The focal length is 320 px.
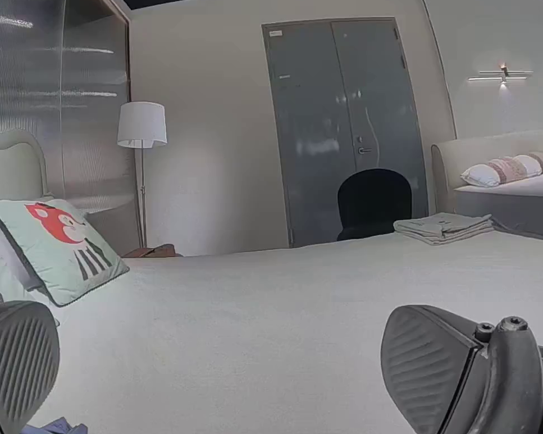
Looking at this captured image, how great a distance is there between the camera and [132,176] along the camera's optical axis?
8.957ft

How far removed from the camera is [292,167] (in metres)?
2.92

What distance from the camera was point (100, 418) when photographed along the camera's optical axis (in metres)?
0.35

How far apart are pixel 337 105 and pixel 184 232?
1.88 m

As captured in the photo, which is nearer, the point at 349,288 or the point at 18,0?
the point at 349,288

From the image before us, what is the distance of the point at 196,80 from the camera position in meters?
2.77

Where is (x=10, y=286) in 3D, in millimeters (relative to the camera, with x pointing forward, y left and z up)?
(540, 560, -183)

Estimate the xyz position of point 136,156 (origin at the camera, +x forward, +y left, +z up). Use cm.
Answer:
(282.5, 128.6, 55.3)

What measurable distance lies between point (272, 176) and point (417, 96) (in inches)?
67.47

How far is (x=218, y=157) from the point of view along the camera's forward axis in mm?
2858

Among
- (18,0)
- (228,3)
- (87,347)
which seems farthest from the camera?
(228,3)

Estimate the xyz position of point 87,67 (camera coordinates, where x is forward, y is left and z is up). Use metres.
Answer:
(1.893, 1.350, 1.076)

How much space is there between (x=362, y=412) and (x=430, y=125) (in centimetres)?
321.1

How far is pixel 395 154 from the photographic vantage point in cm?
297.2

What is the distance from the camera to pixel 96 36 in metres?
2.01

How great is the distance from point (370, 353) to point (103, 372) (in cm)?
44.6

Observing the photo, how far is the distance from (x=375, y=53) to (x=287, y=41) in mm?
907

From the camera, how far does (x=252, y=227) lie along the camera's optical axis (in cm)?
294.7

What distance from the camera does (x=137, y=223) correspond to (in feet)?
8.98

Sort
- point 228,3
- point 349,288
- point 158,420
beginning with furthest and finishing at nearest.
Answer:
1. point 228,3
2. point 349,288
3. point 158,420

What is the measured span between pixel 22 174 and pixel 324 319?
1.36m

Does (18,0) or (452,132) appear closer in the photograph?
(18,0)

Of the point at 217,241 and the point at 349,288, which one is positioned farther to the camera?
the point at 217,241
